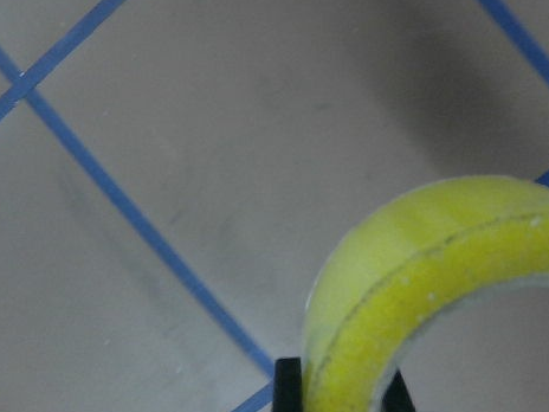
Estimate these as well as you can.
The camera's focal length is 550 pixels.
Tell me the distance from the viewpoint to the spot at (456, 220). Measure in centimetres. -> Approximately 12.8 cm.
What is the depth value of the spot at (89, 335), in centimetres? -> It's roughly 34.9 cm from the lens.
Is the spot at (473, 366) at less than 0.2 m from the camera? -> no
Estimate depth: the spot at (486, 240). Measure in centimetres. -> Approximately 12.0 cm.
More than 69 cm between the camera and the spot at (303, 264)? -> no
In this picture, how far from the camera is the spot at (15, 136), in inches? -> Its depth is about 13.1 in.
